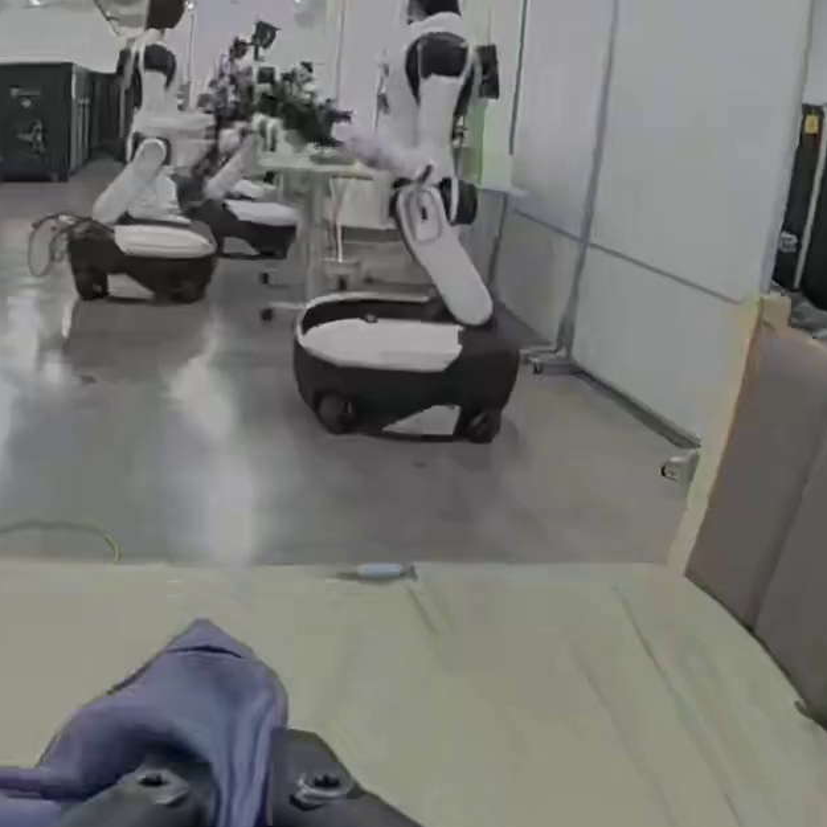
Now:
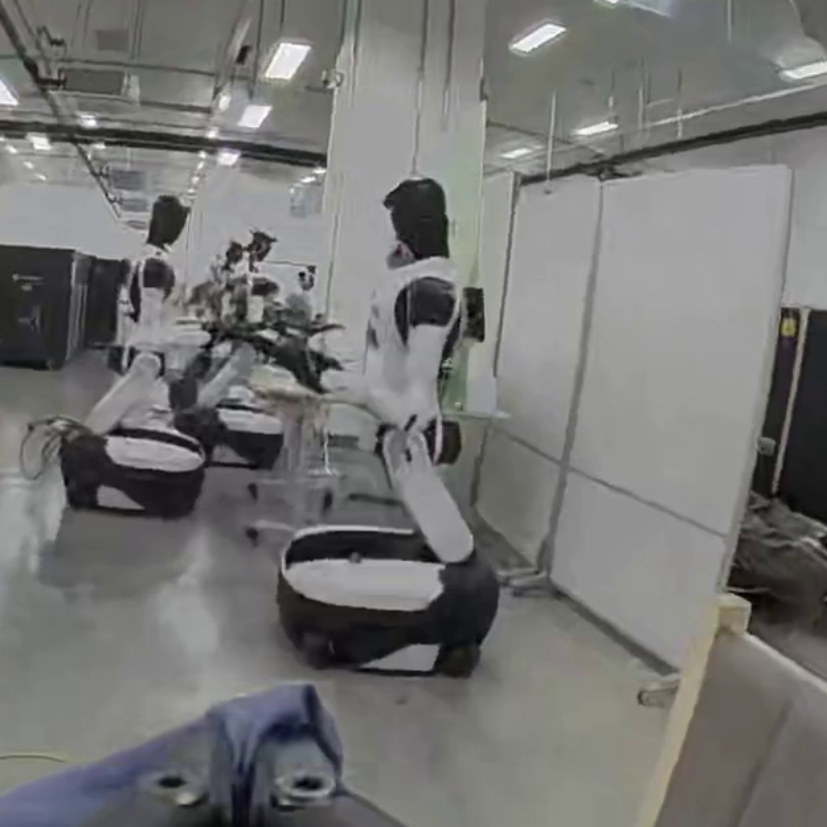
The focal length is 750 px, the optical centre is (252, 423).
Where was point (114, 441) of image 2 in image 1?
[121, 229]
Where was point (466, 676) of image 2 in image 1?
[489, 441]
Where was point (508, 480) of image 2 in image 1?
[527, 259]
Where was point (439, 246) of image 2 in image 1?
[450, 4]
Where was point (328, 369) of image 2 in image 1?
[338, 122]
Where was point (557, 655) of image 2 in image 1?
[581, 430]
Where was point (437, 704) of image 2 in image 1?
[459, 469]
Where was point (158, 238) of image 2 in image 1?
[157, 23]
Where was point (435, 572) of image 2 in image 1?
[454, 333]
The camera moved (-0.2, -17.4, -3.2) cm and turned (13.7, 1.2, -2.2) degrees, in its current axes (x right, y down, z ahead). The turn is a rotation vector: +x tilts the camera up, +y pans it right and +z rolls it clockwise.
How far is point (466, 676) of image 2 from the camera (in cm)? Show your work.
Same point in image 1: (489, 441)
Lens distortion: too large to triangulate
Depth by eye ~ 230.2 cm
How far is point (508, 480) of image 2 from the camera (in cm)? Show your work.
Same point in image 1: (527, 259)
Lens distortion: too large to triangulate
Depth by eye ~ 350.0 cm
